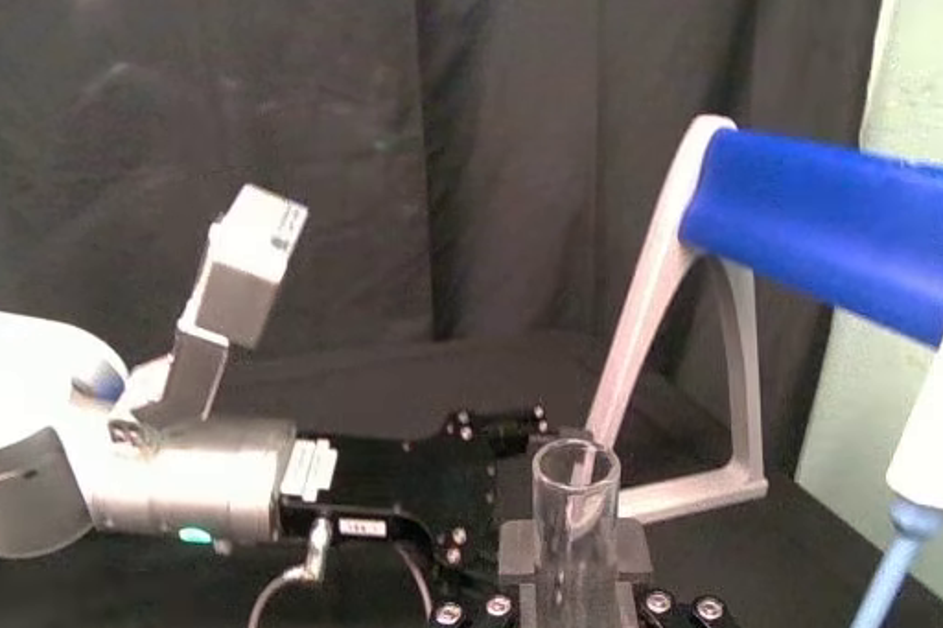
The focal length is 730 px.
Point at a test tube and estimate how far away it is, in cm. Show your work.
Position in the image: (577, 472)
Endpoints: (536, 564), (616, 564)
Apparent size = 616 - 536 = 80 px
Physical size: about 1.5 cm
Depth = focal length * physical size / apparent size = 730 * 1.5 / 80 = 13.7 cm
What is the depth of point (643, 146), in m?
0.800
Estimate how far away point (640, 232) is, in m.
0.841
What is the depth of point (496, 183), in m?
0.782
